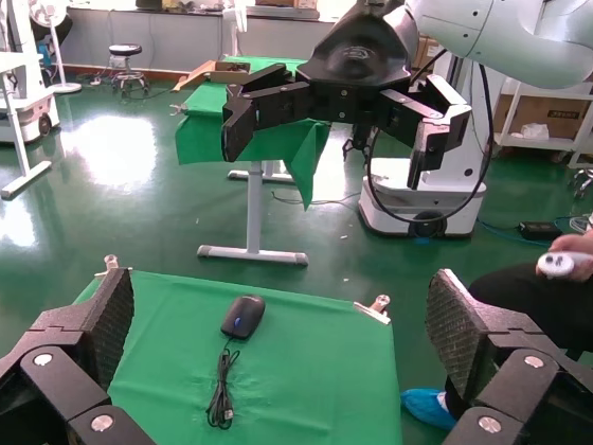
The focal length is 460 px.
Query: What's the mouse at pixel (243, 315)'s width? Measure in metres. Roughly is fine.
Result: Just about 0.06 m.
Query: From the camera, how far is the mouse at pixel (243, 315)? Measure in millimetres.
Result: Maybe 851 mm.
